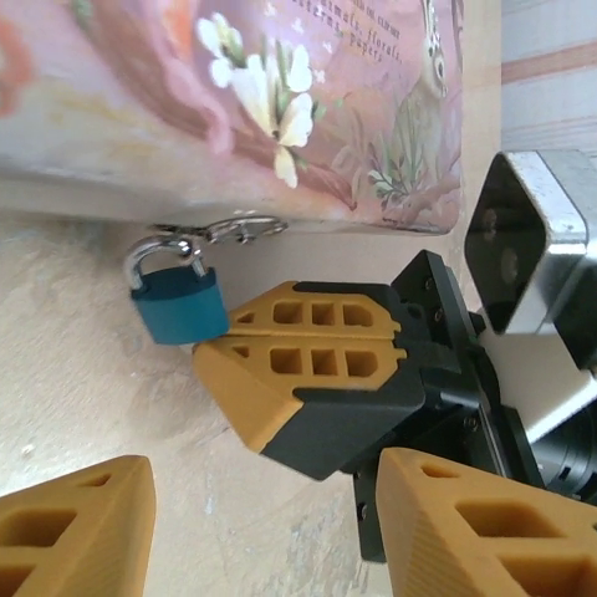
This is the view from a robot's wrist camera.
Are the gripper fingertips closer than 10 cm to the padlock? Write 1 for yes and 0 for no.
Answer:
1
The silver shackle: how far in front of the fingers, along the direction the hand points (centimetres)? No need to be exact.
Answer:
5 cm.
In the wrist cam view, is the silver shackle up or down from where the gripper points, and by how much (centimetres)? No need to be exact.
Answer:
Up by 3 cm.
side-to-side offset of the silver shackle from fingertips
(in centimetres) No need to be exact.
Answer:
Left by 2 cm.
